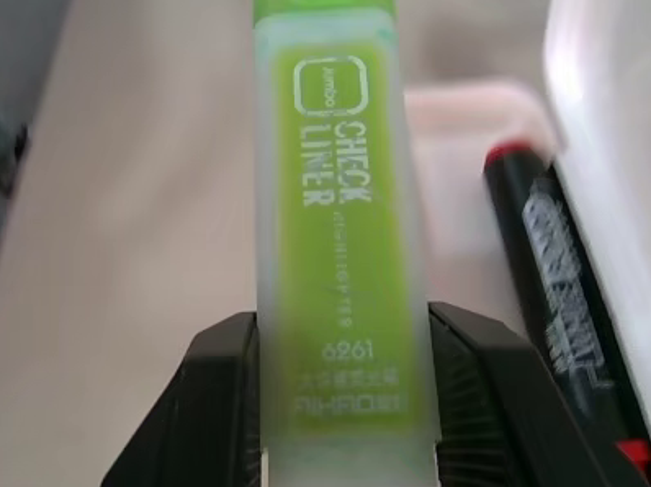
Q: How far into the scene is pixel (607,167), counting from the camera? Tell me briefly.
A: Looks like 183 mm.
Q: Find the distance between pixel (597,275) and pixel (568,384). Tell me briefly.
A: Roughly 31 mm in a straight line.
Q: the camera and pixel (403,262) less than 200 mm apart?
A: Yes
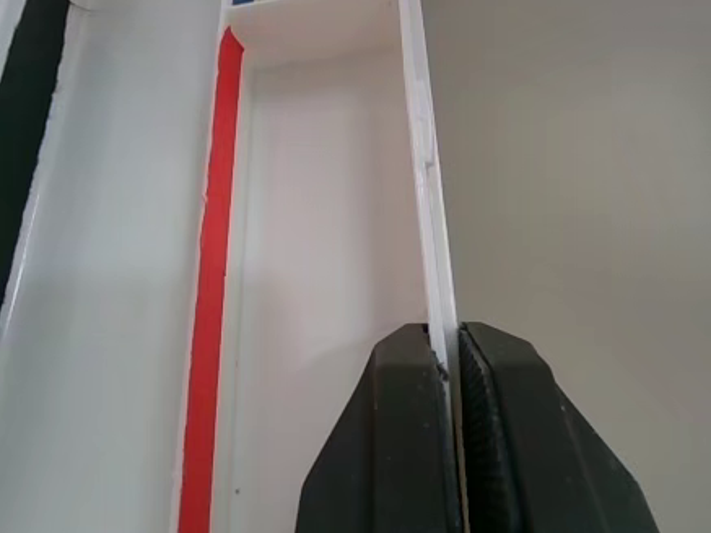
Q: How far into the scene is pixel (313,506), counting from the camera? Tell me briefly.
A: Looks like 62 mm.
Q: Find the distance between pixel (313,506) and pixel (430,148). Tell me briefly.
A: Roughly 60 mm in a straight line.
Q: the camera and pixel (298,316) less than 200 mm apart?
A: Yes
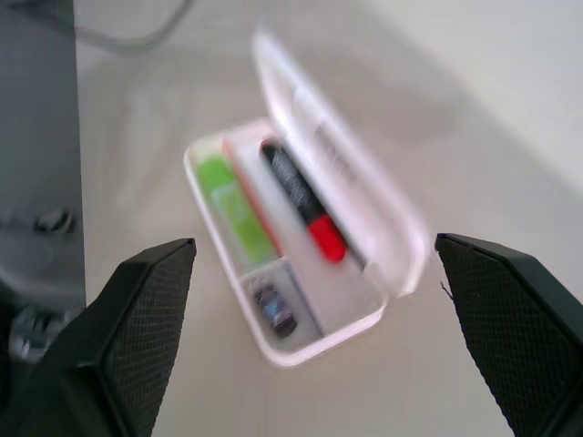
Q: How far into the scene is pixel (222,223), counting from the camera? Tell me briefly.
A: Looks like 278 mm.
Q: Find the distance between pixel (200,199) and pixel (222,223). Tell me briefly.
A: Roughly 30 mm in a straight line.
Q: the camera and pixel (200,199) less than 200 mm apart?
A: No
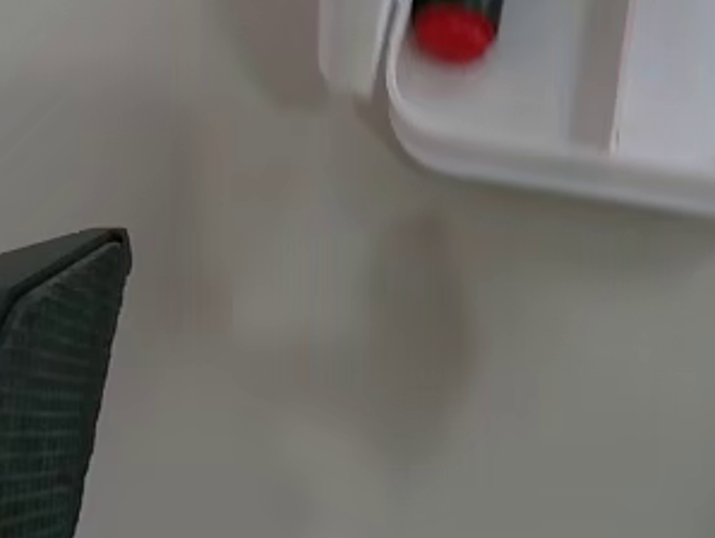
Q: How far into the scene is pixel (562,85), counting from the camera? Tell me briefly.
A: Looks like 203 mm.
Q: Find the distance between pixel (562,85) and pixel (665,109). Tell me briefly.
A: Roughly 23 mm in a straight line.
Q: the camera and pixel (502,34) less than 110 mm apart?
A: No
